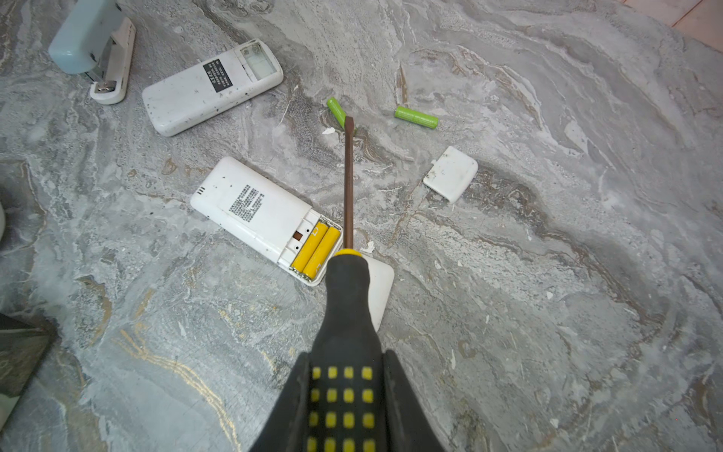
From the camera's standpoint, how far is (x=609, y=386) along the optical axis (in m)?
0.192

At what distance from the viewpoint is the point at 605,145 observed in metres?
0.256

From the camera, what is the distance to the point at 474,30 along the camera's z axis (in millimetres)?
300

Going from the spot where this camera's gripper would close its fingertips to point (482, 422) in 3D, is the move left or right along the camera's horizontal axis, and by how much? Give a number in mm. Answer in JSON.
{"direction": "right", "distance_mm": 102}

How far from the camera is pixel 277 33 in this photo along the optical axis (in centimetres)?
29.3

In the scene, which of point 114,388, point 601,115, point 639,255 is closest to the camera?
point 114,388

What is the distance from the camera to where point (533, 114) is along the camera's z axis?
0.871 feet

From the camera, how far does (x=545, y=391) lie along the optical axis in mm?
190

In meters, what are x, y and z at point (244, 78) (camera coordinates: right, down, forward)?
(-0.097, -0.132, 0.250)

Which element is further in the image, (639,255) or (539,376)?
(639,255)

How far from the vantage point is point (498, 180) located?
0.242 metres

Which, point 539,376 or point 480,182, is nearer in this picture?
point 539,376

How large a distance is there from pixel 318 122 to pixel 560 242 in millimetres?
248

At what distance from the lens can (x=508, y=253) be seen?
221mm

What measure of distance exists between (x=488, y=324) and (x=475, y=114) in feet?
0.635

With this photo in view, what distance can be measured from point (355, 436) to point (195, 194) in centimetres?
21.2

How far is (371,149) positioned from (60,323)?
292 millimetres

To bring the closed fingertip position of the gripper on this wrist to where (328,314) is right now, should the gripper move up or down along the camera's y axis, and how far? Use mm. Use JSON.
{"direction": "up", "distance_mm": 20}

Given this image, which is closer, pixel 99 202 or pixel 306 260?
pixel 306 260

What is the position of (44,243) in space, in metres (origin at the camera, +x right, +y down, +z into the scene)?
(-0.257, 0.018, 0.217)

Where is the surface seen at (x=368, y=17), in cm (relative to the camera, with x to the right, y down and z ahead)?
(3.0, -22.9, 30.3)

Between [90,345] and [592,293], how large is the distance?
1.329ft

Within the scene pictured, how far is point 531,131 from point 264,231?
10.97 inches

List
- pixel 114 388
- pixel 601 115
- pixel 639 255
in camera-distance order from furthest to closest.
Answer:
pixel 601 115 > pixel 639 255 > pixel 114 388

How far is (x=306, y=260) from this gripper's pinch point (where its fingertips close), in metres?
0.115

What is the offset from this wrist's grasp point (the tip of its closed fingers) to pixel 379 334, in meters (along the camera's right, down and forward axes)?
(0.029, 0.034, 0.106)

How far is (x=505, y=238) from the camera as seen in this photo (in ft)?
0.739
